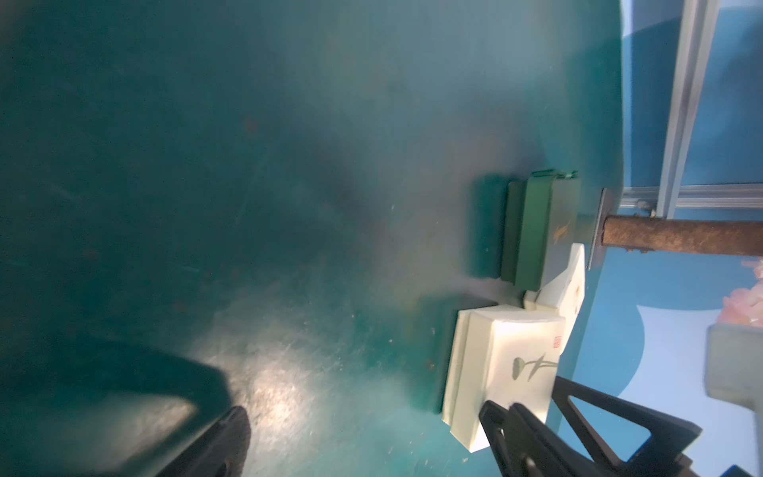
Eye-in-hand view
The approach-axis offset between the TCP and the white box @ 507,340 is 2.8 in.
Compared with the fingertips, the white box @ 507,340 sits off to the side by 3.4 in to the right.
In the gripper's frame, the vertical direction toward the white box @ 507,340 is down.
